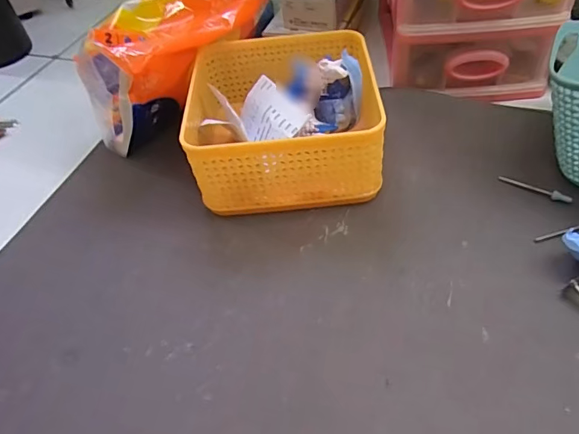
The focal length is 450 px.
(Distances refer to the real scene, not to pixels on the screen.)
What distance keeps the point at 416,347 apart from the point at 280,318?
78 millimetres

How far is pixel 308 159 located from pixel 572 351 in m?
0.18

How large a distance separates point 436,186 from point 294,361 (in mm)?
163

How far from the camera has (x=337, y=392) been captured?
9.29 inches

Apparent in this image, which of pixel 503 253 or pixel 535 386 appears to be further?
pixel 503 253

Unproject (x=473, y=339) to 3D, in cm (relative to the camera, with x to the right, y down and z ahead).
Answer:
(10.2, 6.7, 24.4)

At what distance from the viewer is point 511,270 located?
0.883 ft

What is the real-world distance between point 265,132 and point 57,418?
0.710 feet

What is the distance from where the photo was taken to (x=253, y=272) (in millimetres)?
290

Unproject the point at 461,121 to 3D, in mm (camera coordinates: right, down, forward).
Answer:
(139, -77, 359)

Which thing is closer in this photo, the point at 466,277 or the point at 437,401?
the point at 437,401

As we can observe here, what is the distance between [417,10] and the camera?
376 mm

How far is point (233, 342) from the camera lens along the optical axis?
261 mm

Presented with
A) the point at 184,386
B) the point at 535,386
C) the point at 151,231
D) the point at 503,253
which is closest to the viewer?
the point at 535,386

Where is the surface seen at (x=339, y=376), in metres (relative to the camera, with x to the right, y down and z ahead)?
(0.027, 0.085, 0.241)

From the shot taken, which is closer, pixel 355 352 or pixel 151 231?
pixel 355 352

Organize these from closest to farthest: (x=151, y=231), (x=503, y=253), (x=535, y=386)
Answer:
1. (x=535, y=386)
2. (x=503, y=253)
3. (x=151, y=231)

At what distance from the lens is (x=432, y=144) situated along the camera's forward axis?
34.9 centimetres

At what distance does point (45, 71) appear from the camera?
48.9 centimetres

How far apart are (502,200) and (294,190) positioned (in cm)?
14.4

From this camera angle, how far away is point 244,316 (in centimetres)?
27.0

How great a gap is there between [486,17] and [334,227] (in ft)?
0.66

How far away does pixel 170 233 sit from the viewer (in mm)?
322
